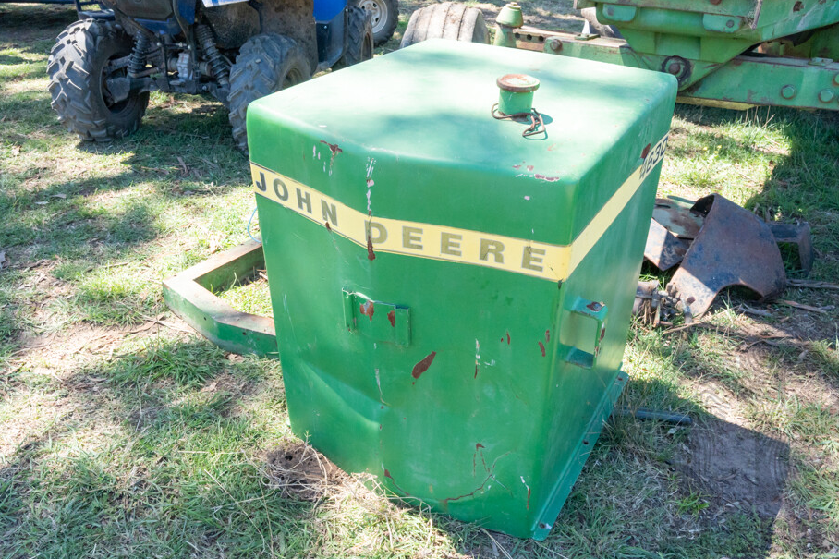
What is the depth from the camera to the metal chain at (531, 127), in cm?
180.4
